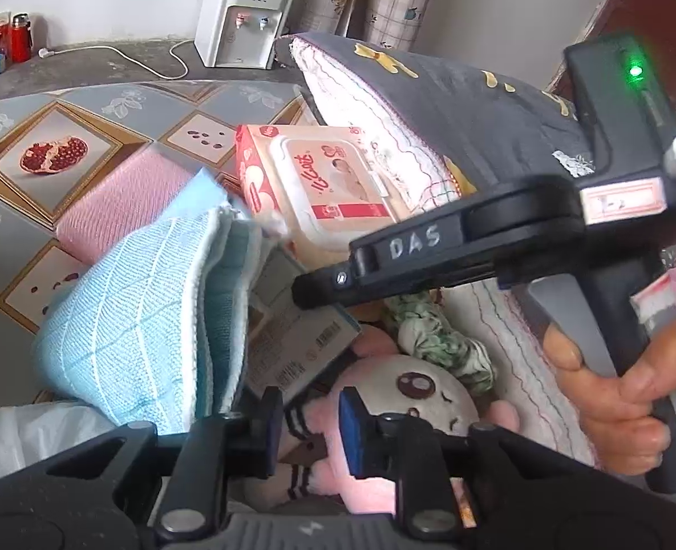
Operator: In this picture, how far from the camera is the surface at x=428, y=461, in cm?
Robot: about 8.1 centimeters
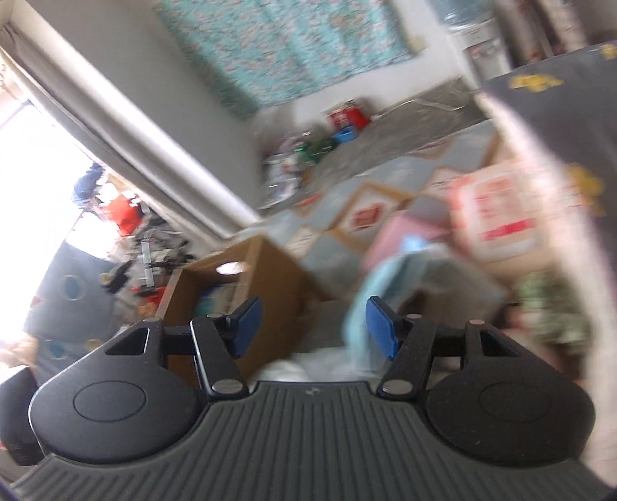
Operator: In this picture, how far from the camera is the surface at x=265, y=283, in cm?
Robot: about 43.3 centimeters
